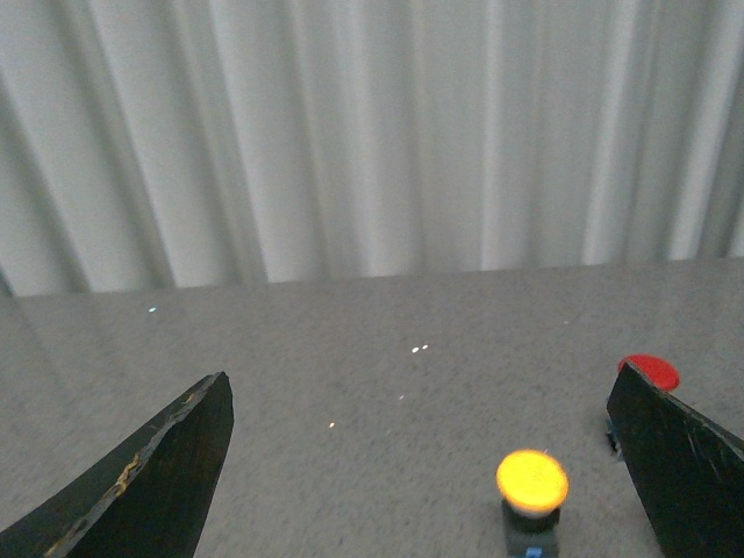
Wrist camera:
Operator: With the red button as the reference, is the yellow cap at (530,477) to its left or right in the image?
Robot: left
Operator: Should the gripper go down or up in the frame to narrow its gap to the red button?
Robot: down
Operator: Does the yellow cap at (530,477) need to move down or up in the image so that it reaches the red button?
Robot: up
